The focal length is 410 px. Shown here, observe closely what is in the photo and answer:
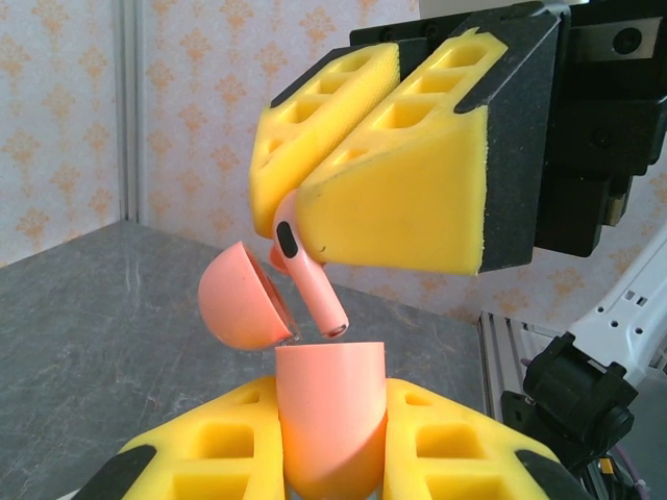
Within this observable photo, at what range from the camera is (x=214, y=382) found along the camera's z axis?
46.9 cm

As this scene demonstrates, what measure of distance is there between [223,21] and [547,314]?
0.741 metres

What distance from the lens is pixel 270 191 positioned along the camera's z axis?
0.288ft

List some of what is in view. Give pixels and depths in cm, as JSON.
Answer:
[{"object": "coral-pink charging case", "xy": [331, 417], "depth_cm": 6.7}, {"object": "coral-pink earbud", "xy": [311, 279], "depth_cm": 8.0}]

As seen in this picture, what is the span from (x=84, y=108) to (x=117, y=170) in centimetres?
13.8

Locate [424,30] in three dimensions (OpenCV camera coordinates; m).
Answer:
(0.030, -0.069, 0.127)

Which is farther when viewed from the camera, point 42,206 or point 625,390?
point 42,206

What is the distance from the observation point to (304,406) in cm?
6.8

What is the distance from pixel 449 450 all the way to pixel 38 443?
43.1 centimetres

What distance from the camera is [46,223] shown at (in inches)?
26.92

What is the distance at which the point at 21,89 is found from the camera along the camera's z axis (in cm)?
58.3

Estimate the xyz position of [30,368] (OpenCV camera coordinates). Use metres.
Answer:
(-0.322, 0.127, 0.439)

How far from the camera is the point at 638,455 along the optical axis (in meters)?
0.484

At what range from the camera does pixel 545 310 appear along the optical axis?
70.3cm

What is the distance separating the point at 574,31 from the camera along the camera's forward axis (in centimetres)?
10.7

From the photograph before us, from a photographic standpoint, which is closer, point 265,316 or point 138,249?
point 265,316

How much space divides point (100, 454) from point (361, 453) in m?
0.396

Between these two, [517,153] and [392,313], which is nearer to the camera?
[517,153]
